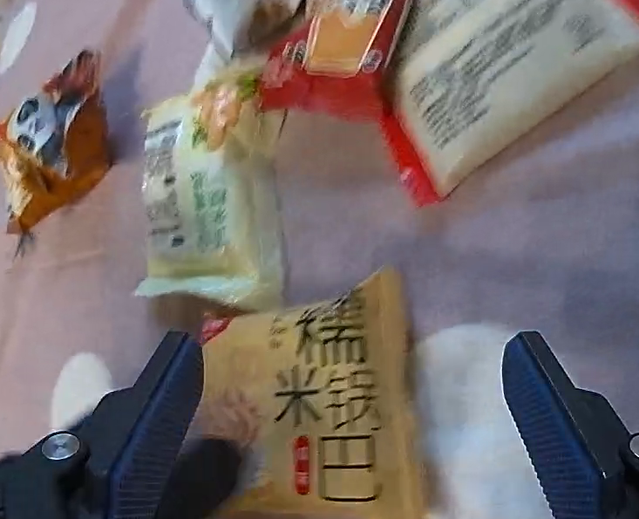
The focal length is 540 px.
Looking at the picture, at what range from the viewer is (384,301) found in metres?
0.15

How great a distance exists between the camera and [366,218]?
0.17 meters

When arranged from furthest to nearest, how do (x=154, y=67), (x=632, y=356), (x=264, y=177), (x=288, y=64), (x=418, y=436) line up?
1. (x=154, y=67)
2. (x=264, y=177)
3. (x=288, y=64)
4. (x=418, y=436)
5. (x=632, y=356)

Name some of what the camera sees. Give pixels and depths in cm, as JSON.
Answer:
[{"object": "yellow packet", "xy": [330, 415], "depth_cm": 14.3}]

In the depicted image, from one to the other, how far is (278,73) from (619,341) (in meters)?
0.14

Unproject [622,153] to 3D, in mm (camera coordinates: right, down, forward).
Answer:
(82, -27, 127)

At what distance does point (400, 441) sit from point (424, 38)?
12.2 centimetres

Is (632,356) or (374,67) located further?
(374,67)

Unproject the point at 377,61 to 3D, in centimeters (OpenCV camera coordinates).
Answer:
(1.7, -6.0, 15.6)

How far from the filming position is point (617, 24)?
0.13 metres

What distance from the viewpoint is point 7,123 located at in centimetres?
24.5

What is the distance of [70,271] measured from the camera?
0.27 m

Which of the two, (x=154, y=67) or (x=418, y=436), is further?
(x=154, y=67)

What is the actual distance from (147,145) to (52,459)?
0.16 metres

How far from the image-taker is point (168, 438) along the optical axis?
0.308 feet

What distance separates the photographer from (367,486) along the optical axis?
5.34 inches

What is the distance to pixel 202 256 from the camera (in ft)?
0.64

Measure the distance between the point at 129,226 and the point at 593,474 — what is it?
227 millimetres
